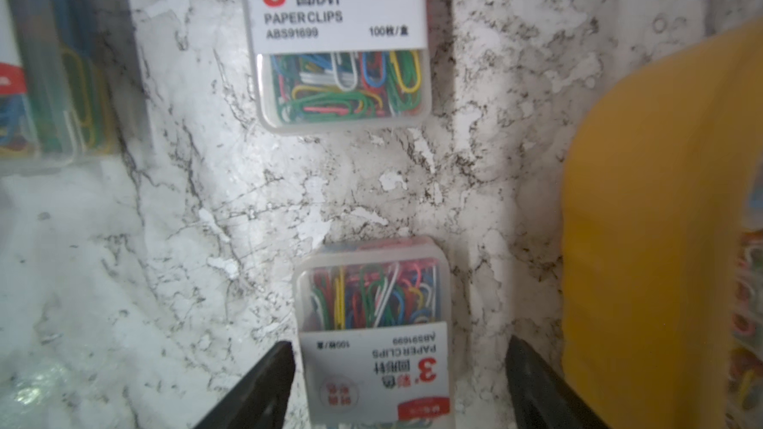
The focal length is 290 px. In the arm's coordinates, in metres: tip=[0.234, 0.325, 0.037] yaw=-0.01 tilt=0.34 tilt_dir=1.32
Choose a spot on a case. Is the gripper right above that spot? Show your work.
Case: at (370, 294)
Going straight down, the gripper lands at: (403, 360)
Offset right in the image ≈ -0.010 m
Offset up in the image ≈ 0.022 m
Image right, in the arm's axes = (cos(yaw), sin(yaw)) = (cos(-0.01), sin(-0.01)) = (1.000, -0.010)
Image up, in the arm's axes = (-sin(yaw), cos(yaw)) = (0.010, 1.000)
Move = offset right × image right + offset up × image up = -0.010 × (1.000, -0.010) + 0.022 × (0.010, 1.000) = (-0.010, 0.022) m
Target = tip + move = (0.234, 0.325) + (-0.010, 0.022) = (0.224, 0.347) m
Distance to move = √((-0.010)² + 0.022²) = 0.024 m
Lined up (within 0.02 m)? 0.024 ≥ 0.02, so no
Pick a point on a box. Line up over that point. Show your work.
Box: at (646, 214)
Going straight down, the gripper lands at: (403, 360)
Offset right in the image ≈ 0.053 m
Offset up in the image ≈ 0.051 m
Image right, in the arm's axes = (cos(yaw), sin(yaw)) = (cos(-0.01), sin(-0.01)) = (1.000, -0.010)
Image up, in the arm's axes = (-sin(yaw), cos(yaw)) = (0.010, 1.000)
Move = offset right × image right + offset up × image up = 0.053 × (1.000, -0.010) + 0.051 × (0.010, 1.000) = (0.054, 0.050) m
Target = tip + move = (0.234, 0.325) + (0.054, 0.050) = (0.288, 0.375) m
Distance to move = √(0.054² + 0.050²) = 0.074 m
Lined up to begin with (within 0.02 m)? 0.074 ≥ 0.02, so no
